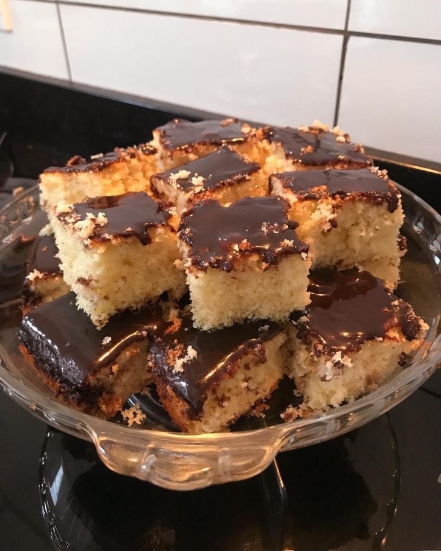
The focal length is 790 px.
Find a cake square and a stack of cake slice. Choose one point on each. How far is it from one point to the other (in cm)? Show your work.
Cake square: pixel (90, 353), depth ~ 38.4 cm
Stack of cake slice: pixel (235, 267), depth ~ 37.6 cm
Gap in the image plane ~ 8.2 cm
Depth gap = 38.4 - 37.6 = 0.8 cm
Distance = sqrt(gap in the image plane**2 + depth gap**2) = sqrt(8.2**2 + 0.8**2) = 8.2 cm
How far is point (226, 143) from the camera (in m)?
0.47
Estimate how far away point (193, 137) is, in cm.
47.3
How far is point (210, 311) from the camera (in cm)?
38.7
